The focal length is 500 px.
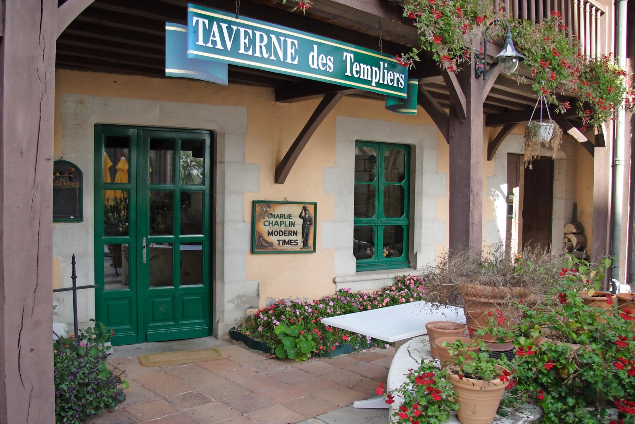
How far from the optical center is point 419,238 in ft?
21.4

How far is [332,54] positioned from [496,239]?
16.4 ft

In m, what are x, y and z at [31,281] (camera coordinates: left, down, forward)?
(1.29, 0.31, 2.27)

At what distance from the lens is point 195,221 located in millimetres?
5219

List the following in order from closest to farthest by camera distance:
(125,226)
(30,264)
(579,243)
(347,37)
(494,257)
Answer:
(30,264) → (494,257) → (347,37) → (125,226) → (579,243)

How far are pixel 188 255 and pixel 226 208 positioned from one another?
643 mm

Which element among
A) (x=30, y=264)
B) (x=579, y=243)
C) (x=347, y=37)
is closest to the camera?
(x=30, y=264)

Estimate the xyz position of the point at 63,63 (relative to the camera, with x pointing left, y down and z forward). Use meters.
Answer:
(2.21, -1.29, 4.36)

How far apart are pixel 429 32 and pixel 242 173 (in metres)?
2.41

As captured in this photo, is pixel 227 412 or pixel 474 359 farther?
pixel 227 412

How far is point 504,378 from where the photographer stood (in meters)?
2.24

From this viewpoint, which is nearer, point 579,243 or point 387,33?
point 387,33

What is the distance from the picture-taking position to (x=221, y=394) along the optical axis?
381 centimetres

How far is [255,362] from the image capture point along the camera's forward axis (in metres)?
4.54

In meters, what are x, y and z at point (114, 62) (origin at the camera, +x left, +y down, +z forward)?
(1.81, -1.33, 4.46)

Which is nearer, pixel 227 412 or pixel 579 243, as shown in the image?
pixel 227 412

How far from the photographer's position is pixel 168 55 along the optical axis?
2838mm

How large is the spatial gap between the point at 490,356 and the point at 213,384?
2.20 meters

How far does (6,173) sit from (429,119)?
530 centimetres

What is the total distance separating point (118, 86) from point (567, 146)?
7.04m

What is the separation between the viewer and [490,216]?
7.39 meters

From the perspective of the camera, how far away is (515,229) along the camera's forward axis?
27.6ft

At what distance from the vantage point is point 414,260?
6.51 metres
